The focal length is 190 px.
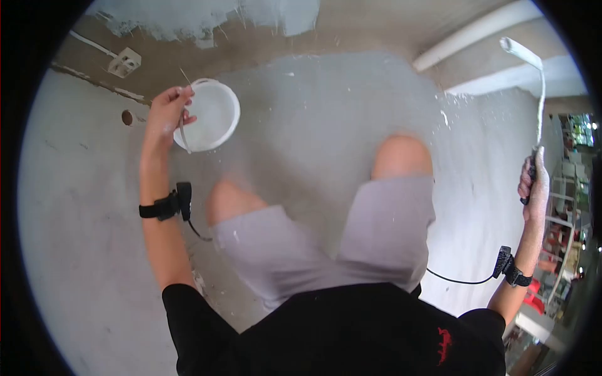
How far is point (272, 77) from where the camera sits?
669 mm

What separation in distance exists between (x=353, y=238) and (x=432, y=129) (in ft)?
2.622

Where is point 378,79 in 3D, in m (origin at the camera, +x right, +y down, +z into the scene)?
(0.310, -0.559, 0.737)

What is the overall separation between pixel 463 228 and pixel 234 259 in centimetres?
125.5

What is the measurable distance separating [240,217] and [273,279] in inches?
6.12

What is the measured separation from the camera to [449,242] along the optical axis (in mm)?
922

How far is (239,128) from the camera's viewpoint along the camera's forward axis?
0.693m

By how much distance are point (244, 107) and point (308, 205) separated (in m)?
0.475

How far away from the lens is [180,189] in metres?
0.292

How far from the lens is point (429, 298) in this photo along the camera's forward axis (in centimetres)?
93.5

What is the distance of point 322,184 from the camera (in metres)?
0.759

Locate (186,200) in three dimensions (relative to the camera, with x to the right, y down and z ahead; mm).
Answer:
(-230, 3, 301)

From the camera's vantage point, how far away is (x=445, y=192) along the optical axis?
0.870m

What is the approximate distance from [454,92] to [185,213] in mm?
1338

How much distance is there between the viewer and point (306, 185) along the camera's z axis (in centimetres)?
74.8

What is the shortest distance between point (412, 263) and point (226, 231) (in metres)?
0.390

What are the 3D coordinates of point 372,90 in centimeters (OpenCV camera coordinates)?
(27.7, -49.0, 74.2)

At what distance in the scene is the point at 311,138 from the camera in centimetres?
73.8
